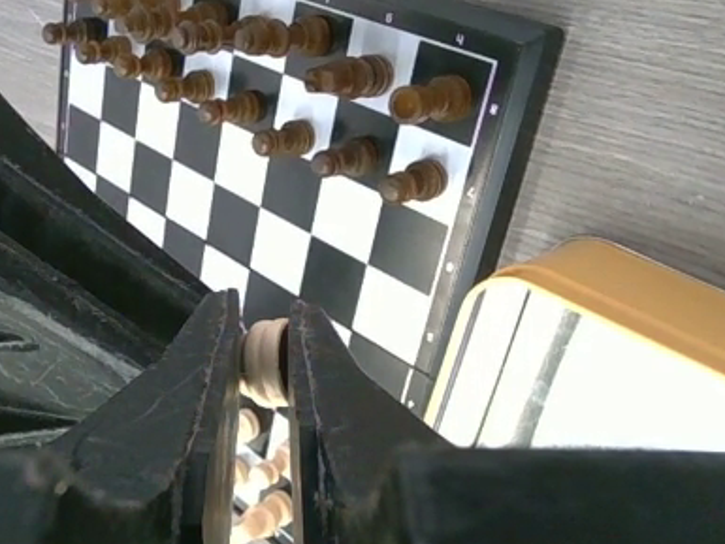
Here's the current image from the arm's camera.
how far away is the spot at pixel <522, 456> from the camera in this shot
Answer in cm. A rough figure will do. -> 4
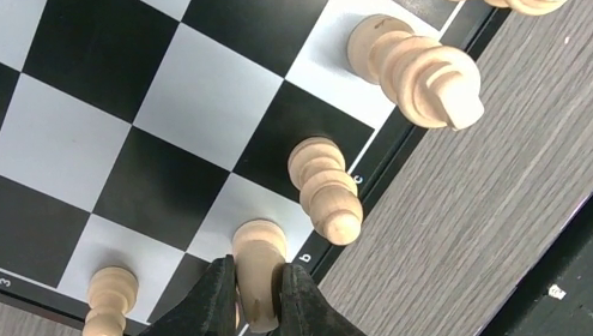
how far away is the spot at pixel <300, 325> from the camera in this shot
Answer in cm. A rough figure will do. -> 9
